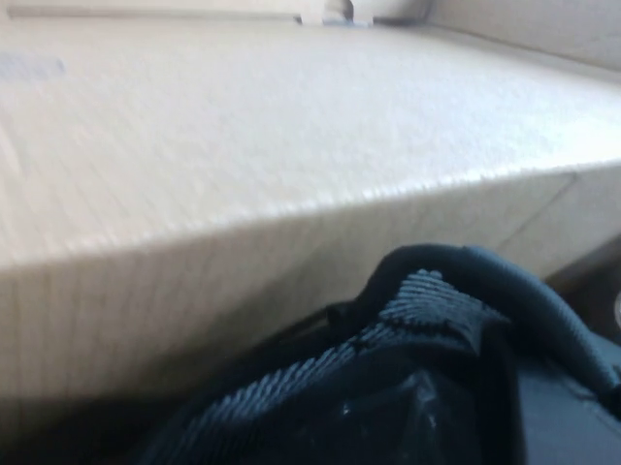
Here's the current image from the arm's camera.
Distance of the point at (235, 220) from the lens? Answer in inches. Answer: 3.9
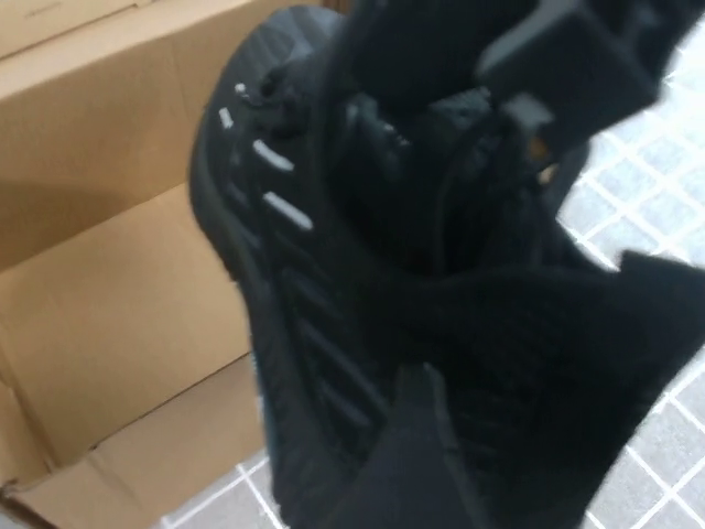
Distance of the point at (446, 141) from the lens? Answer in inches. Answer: 7.0
